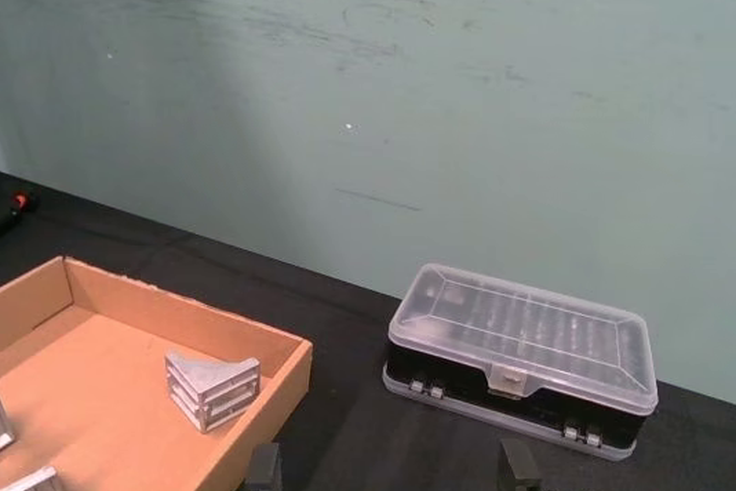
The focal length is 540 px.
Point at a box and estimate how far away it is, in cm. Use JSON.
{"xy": [529, 360], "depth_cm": 32.2}
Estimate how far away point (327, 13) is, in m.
0.631
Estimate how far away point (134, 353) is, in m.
0.362
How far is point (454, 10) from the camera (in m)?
0.570
